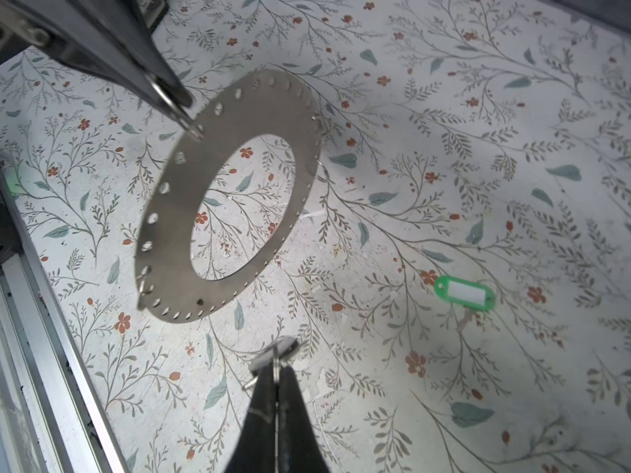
What's the range from the camera to the floral table @ column 446, row 122?
Options: 24.2 inches | 13.3 inches
13.3 inches
What's the range from the camera to pixel column 221, row 439?
Options: 4.3 inches | 18.7 inches | 9.0 inches
9.0 inches
What's the range from the camera to pixel column 381, row 409?
Options: 37.9 inches | 4.7 inches | 9.5 inches | 19.0 inches
9.5 inches
What's the range from the camera to pixel column 241, row 261?
Options: 5.9 inches | 3.2 inches | 20.5 inches | 11.0 inches
11.0 inches
What's the range from the camera to pixel column 548, row 172?
Options: 12.5 inches | 27.3 inches | 2.6 inches | 5.7 inches
12.5 inches
What's the range from the camera to pixel column 345, row 17?
Options: 15.9 inches | 7.2 inches | 3.3 inches | 1.5 inches
15.9 inches
In terms of depth, which comes first from the camera: pixel column 51, row 448 or pixel column 191, row 61?
Options: pixel column 51, row 448 | pixel column 191, row 61
pixel column 51, row 448
